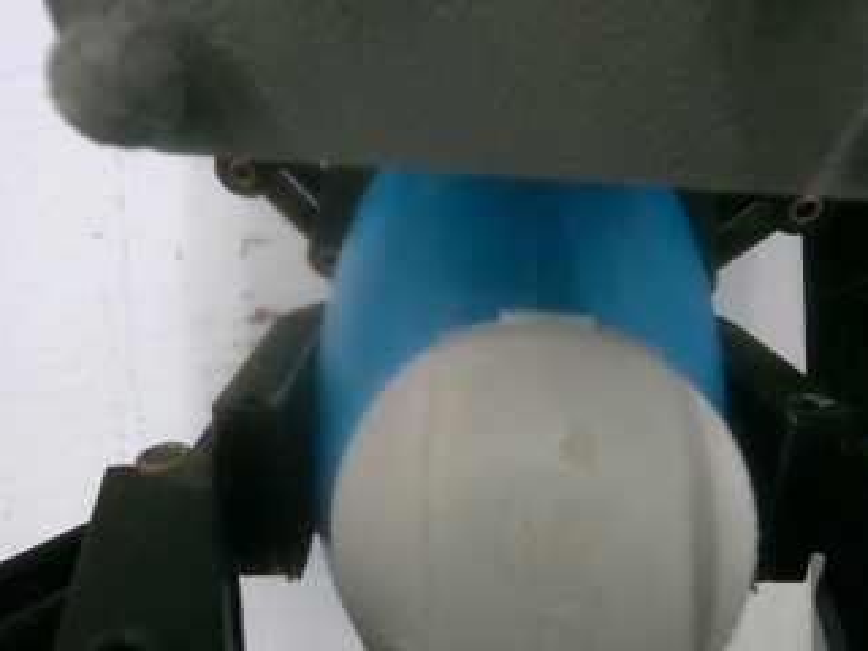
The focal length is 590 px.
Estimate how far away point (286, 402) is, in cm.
7.4
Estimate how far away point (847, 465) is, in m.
0.072
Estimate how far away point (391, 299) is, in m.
0.074
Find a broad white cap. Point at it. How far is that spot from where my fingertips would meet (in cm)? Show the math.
Where the fingertips would meet: at (493, 359), depth: about 11.2 cm
Broad white cap: at (546, 503), depth: about 5.6 cm
Ahead = object depth - fingertip depth = 5.6 - 11.2 = -5.6 cm
Right of the fingertips: about 0.0 cm
Down from the fingertips: about 1.0 cm
Total distance = sqrt(ahead^2 + right^2 + down^2) = sqrt((-5.6)^2 + 0.0^2 + 1.0^2) = 5.7 cm
